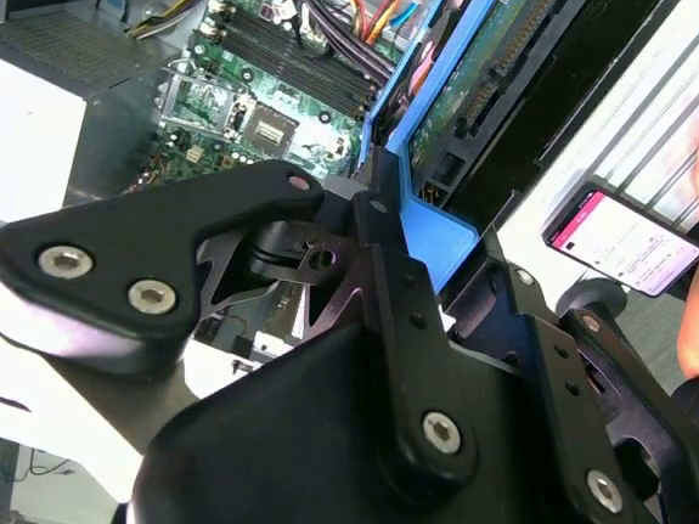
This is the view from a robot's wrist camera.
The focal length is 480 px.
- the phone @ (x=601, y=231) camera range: 49.3 cm
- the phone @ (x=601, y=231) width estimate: 7.6 cm
